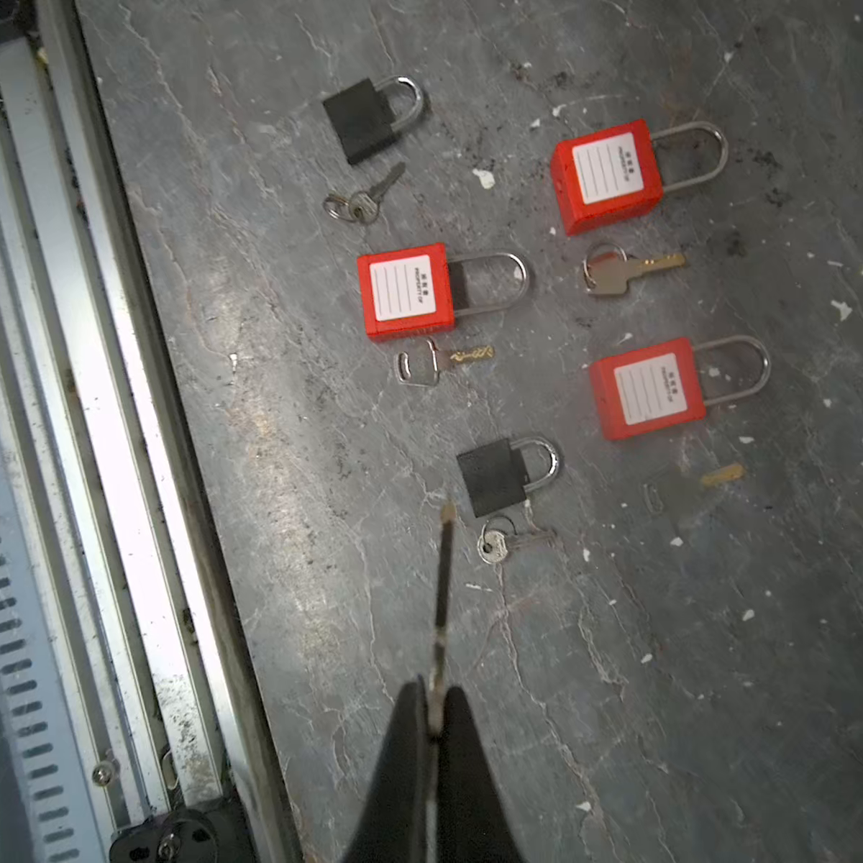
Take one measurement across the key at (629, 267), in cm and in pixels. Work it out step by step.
Actual size ≈ 5.0 cm
Edges: (586, 278), (682, 255)
Size in the image = √((682 − 586)² + (278 − 255)²) = 99 px
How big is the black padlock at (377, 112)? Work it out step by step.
Actual size ≈ 5.3 cm
Edges: (337, 133), (422, 90)
Size in the image = √((422 − 337)² + (133 − 90)²) = 95 px
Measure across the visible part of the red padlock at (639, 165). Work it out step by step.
Actual size ≈ 4.1 cm
Edges: (628, 124), (652, 208)
Size in the image = √((652 − 628)² + (208 − 124)²) = 87 px
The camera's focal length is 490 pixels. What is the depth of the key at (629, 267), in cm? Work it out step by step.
Depth = focal length × actual size ÷ size in the image = 490 × 5.0 ÷ 99 = 24.7 cm
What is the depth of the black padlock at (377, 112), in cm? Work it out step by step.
Depth = focal length × actual size ÷ size in the image = 490 × 5.3 ÷ 95 = 27.3 cm
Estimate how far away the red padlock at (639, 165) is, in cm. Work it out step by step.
Depth = focal length × actual size ÷ size in the image = 490 × 4.1 ÷ 87 = 23.1 cm
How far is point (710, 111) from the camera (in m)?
0.259
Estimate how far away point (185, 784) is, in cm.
26.3
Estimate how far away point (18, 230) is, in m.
0.272
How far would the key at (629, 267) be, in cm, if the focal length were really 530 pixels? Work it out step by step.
Depth = focal length × actual size ÷ size in the image = 530 × 5.0 ÷ 99 = 26.8 cm
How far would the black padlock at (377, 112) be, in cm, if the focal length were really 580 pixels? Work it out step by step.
Depth = focal length × actual size ÷ size in the image = 580 × 5.3 ÷ 95 = 32.4 cm
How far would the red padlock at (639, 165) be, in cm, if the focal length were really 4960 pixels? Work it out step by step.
Depth = focal length × actual size ÷ size in the image = 4960 × 4.1 ÷ 87 = 233.7 cm
